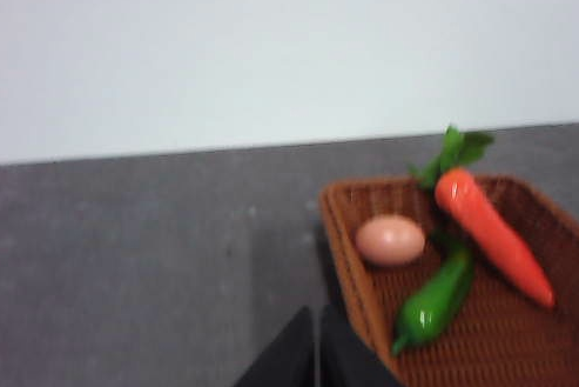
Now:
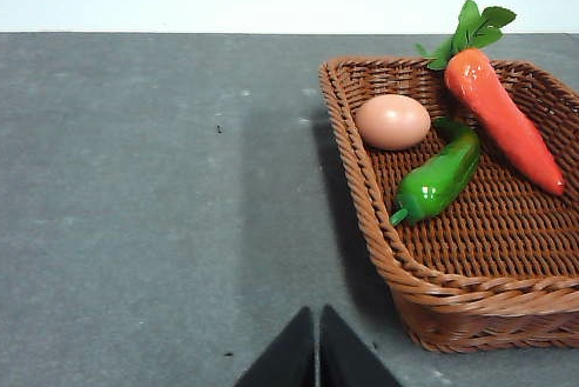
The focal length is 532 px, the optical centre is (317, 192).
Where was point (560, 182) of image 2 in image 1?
[551, 298]
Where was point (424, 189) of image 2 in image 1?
[421, 315]
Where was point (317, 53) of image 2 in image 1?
[318, 163]
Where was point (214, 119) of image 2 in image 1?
[224, 241]
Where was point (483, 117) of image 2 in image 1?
[473, 233]
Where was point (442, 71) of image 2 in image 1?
[431, 191]
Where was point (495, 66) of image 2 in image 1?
[480, 182]
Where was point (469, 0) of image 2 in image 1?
[450, 127]
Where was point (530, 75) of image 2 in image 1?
[514, 189]
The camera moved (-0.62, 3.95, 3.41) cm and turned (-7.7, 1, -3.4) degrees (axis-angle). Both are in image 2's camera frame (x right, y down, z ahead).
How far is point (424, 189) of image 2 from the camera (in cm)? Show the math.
Match in image 1: (421, 315)
Lens distortion: small
Without the rotation = (421, 315) rotated by (7.7, -1, 3.4) degrees = (404, 247)
Shift in y = 247 − 189 = 58 px
Pixels from centre = 247 − 192 = 55 px
Depth = (focal length × move down − pixels from centre × move ahead) ÷ shift = (532 × 3.95 − 55 × 3.41) ÷ 58 = (2101.4 − 187.55) ÷ 58 = 1913.85 ÷ 58 = 33.0 cm
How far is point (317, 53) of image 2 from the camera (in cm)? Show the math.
Match in image 1: (318, 163)
Lens distortion: small
Without the rotation = (318, 163) rotated by (7.7, -1, 3.4) degrees = (313, 90)
Shift in y = 90 − 53 = 37 px
Pixels from centre = 90 − 192 = -102 px
Depth = (focal length × move down − pixels from centre × move ahead) ÷ shift = (532 × 3.95 − (-102) × 3.41) ÷ 37 = (2101.4 − (-347.82)) ÷ 37 = 2449.22 ÷ 37 = 66.2 cm
